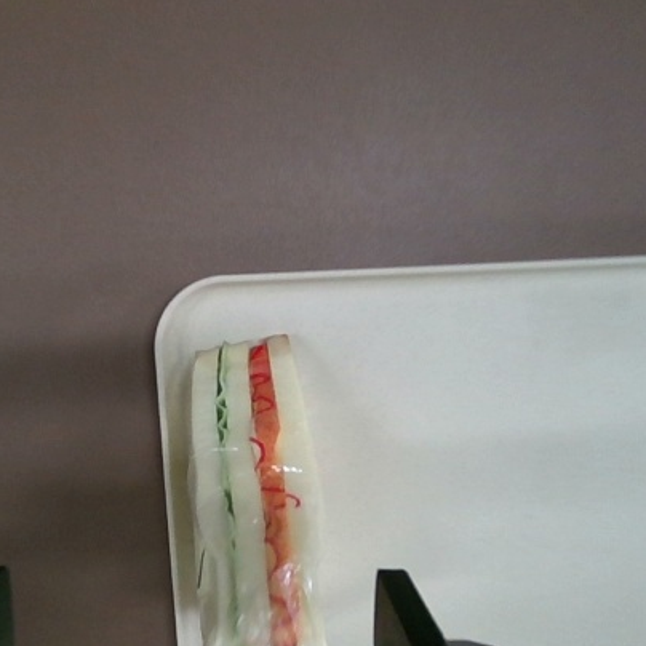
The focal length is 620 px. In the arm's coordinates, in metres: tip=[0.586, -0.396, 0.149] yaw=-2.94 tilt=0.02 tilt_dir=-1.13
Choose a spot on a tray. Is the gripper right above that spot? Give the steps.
Tray: at (533, 427)
Spot straight below the gripper: (214, 474)
Offset right in the picture ≈ 0.157 m
Offset up in the picture ≈ 0.005 m
Picture right, in the arm's axes = (cos(yaw), sin(yaw)) = (cos(-2.94), sin(-2.94)) = (-0.980, -0.200)
Picture up, in the arm's axes = (-sin(yaw), cos(yaw)) = (0.200, -0.980)
Move = offset right · picture right + offset up · picture up = 0.157 · (-0.980, -0.200) + 0.005 · (0.200, -0.980) = (-0.153, -0.036) m
Target = tip + move = (0.586, -0.396) + (-0.153, -0.036) = (0.433, -0.432) m
Distance to move = √((-0.153)² + (-0.036)²) = 0.157 m
Lined up (within 0.02 m)? 0.157 ≥ 0.02, so no
